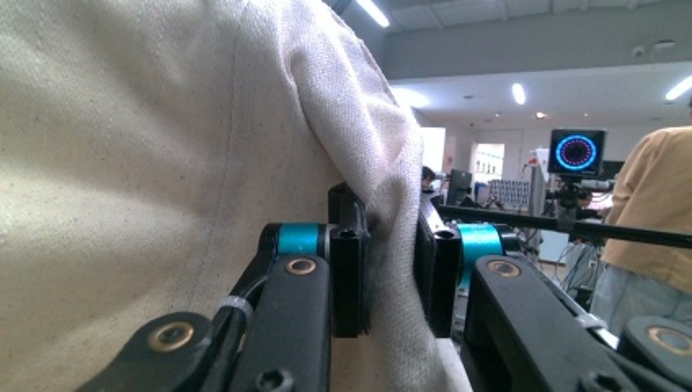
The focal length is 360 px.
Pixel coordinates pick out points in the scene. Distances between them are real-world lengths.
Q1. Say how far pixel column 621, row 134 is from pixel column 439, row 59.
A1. 3.09 m

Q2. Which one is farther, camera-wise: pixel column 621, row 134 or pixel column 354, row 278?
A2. Pixel column 621, row 134

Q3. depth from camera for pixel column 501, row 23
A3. 4.93 m

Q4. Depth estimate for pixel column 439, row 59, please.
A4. 5.29 m

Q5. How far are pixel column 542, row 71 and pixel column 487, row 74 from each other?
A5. 0.70 m

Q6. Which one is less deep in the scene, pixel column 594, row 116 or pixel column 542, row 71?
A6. Pixel column 542, row 71

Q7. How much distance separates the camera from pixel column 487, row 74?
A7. 5.00 m

